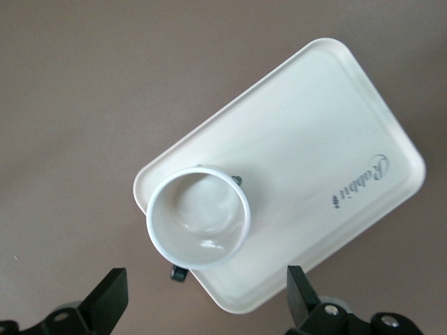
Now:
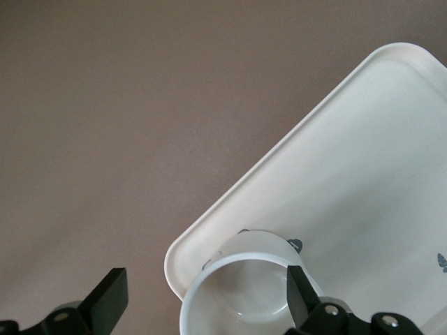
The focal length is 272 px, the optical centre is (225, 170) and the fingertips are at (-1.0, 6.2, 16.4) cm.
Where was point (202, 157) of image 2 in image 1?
[172, 105]
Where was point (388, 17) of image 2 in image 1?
[327, 17]
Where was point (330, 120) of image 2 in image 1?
[274, 89]
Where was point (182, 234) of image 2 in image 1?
[150, 163]
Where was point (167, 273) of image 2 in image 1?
[135, 193]
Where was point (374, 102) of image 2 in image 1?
[307, 80]
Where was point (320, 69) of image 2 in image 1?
[272, 48]
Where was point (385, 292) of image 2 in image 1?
[294, 219]
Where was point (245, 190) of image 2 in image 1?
[204, 134]
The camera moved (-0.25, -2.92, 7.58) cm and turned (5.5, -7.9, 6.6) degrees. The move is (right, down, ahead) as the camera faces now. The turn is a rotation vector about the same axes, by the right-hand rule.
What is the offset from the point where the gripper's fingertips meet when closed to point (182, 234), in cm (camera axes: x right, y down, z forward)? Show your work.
Same point in image 1: (150, 163)
Lens distortion: small
Corrected for the turn = (150, 163) rotated by (-5.5, 7.9, -6.6) degrees = (190, 195)
Parallax in y = 195 - 234 = -39 px
Pixels from centre = 195 - 170 = 25 px
Depth = (focal length · move down - pixels from centre · move ahead) / parallax = (272 · (-2.92) - 25 · 7.58) / (-39) = (-794.24 - 189.5) / (-39) = -983.74 / (-39) = 25.2 cm
Right of the camera = (x - centre x) · depth / focal length = (182 - 225) · 25.2 / 272 = -4.0 cm
Down from the camera = (y - centre y) · depth / focal length = (234 - 170) · 25.2 / 272 = 5.9 cm
Offset = (right, down, depth) - fingertips = (-4.0, 5.9, 25.2) - (-1.0, 6.2, 16.4) = (-3.0, -0.3, 8.8) cm
Is that point where the fingertips would close? no
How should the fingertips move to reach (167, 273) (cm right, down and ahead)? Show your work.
Same point in image 1: (135, 193)
Lens distortion: small
Corrected for the turn = (135, 193) rotated by (-5.5, 7.9, -6.6) degrees = (179, 226)
Parallax in y = 226 - 273 = -47 px
Pixels from centre = 226 - 170 = 56 px
Depth = (focal length · move down - pixels from centre · move ahead) / parallax = (272 · (-2.92) - 56 · 7.58) / (-47) = (-794.24 - 424.48) / (-47) = -1218.72 / (-47) = 25.9 cm
Right of the camera ≈ -5.6 cm
Down from the camera ≈ 10.0 cm
Offset = (right, down, depth) - fingertips = (-5.6, 10.0, 25.9) - (-1.0, 6.2, 16.4) = (-4.6, 3.8, 9.5) cm
Is that point where the fingertips would close? no
